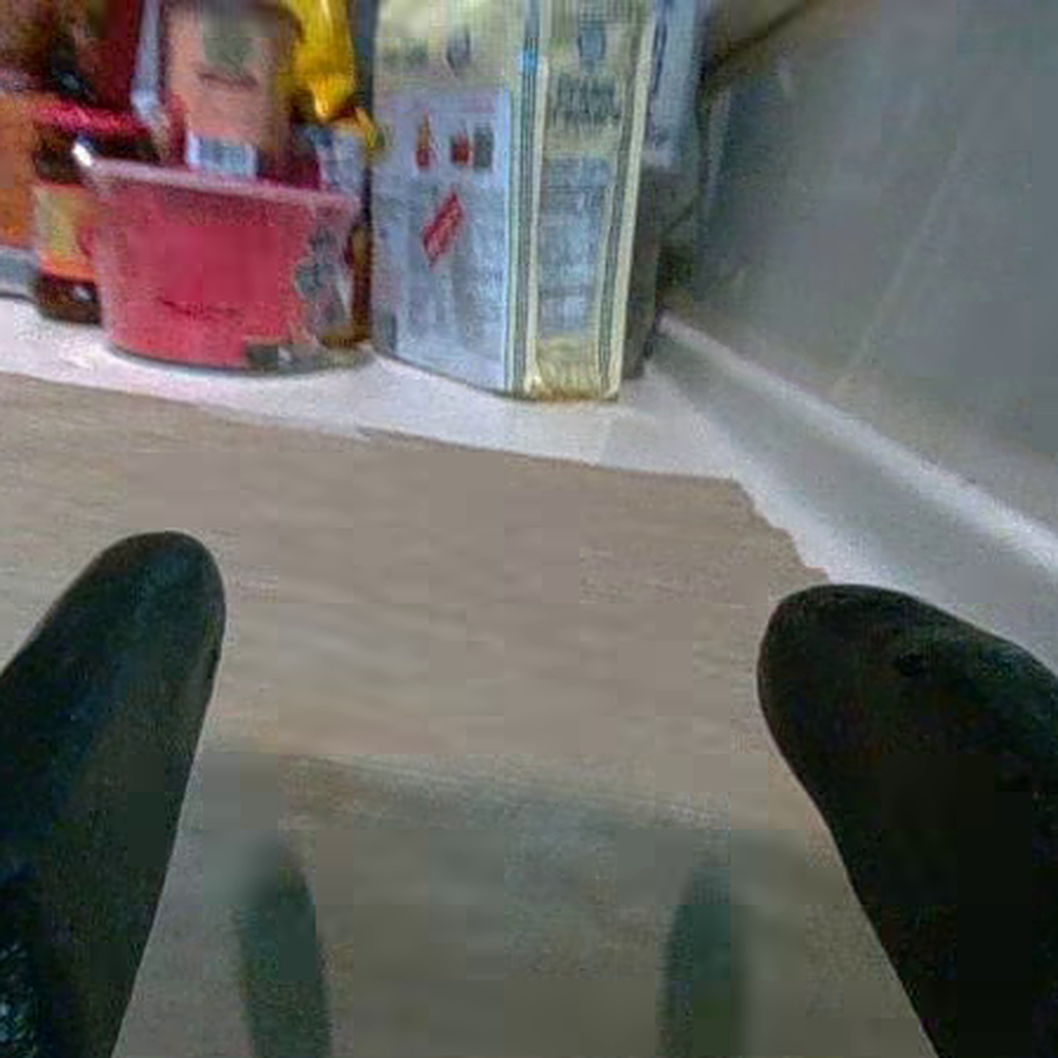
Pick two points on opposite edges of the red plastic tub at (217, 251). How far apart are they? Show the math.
Real span ~ 7.7 cm
Edges: (202, 363), (228, 179)
Span in the image = sqrt((228 - 202)**2 + (363 - 179)**2) = 186 px
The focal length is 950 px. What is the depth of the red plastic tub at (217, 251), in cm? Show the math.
Depth = focal length * real span / span in the image = 950 * 7.7 / 186 = 39.3 cm
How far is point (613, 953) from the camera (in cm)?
15.0
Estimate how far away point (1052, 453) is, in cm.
21.2
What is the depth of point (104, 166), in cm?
39.3
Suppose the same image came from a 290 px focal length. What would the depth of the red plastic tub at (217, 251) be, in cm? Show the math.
Depth = focal length * real span / span in the image = 290 * 7.7 / 186 = 12.0 cm
